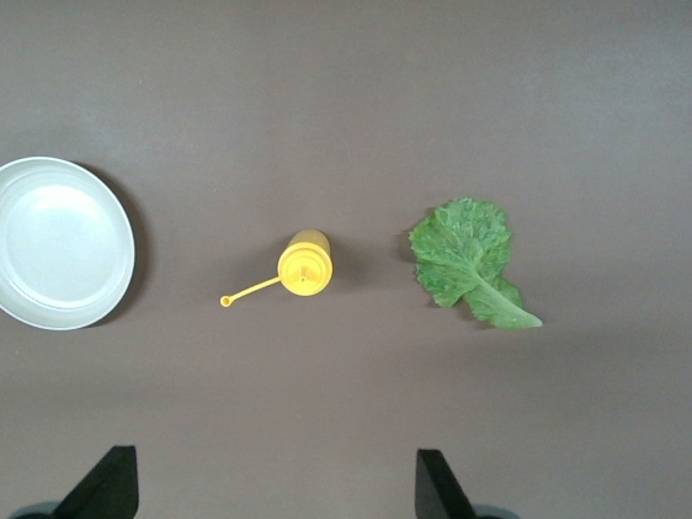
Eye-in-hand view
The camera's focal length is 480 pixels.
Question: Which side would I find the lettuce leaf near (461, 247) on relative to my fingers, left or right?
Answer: Right.

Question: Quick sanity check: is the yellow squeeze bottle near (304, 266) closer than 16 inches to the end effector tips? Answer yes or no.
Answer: Yes.

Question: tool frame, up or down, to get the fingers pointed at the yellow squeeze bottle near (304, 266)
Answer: Up.

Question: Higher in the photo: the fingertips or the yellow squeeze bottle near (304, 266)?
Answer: The yellow squeeze bottle near (304, 266).

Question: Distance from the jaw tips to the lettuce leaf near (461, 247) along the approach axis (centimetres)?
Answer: 37.5 centimetres.

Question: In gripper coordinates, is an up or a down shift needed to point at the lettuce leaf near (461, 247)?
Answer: Up.

